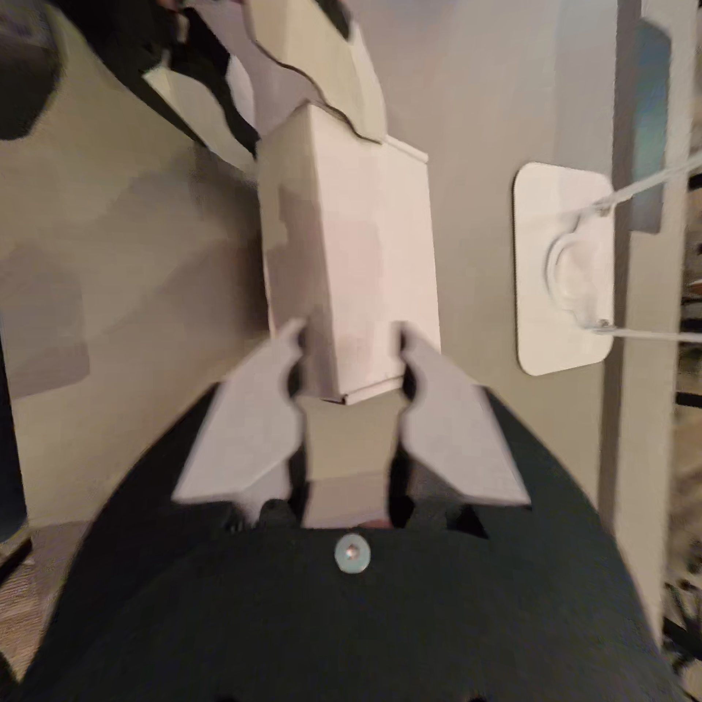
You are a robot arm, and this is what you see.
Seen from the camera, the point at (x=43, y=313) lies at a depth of 18 cm.
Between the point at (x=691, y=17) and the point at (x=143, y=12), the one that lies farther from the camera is the point at (x=691, y=17).
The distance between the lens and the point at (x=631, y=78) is 36 cm.
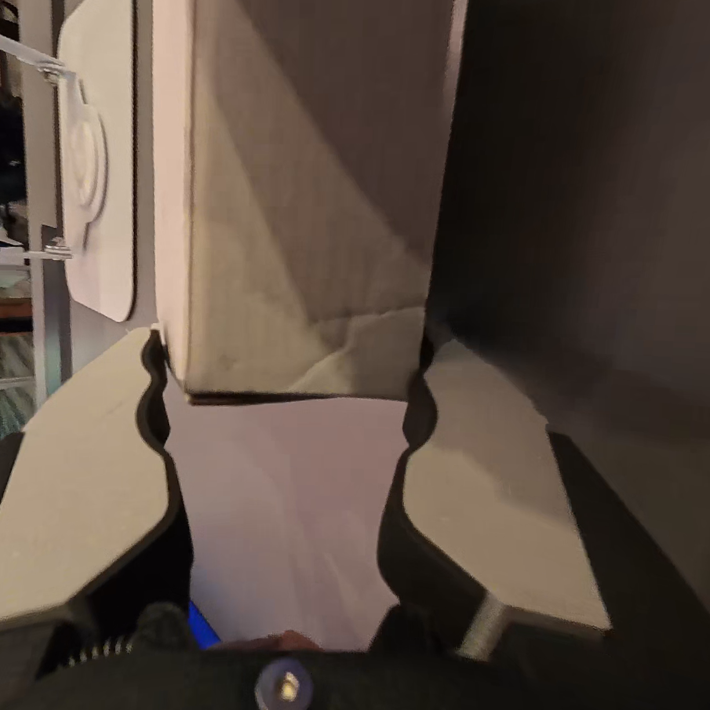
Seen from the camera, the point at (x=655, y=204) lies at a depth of 11 cm.
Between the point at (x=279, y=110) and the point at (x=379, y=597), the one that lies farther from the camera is the point at (x=379, y=597).
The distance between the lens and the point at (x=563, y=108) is 12 cm.
